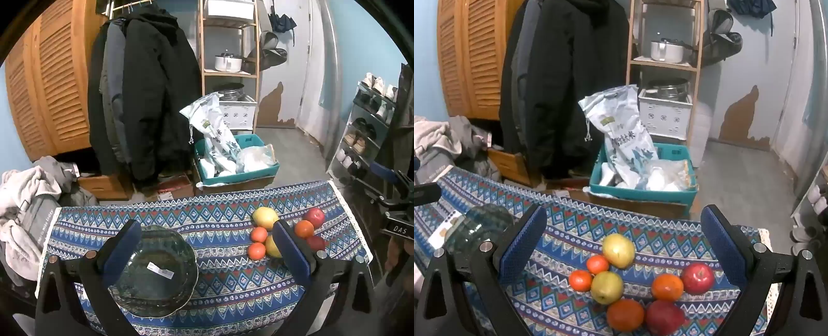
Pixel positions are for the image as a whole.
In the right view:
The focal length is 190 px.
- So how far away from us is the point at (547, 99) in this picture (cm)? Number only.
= 59.2
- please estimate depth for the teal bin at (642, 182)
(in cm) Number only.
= 64.5
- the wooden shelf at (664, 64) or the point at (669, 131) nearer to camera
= wooden shelf at (664, 64)
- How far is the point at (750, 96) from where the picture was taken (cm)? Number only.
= 125.7
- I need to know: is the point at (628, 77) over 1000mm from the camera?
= no
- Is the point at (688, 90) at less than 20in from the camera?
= no
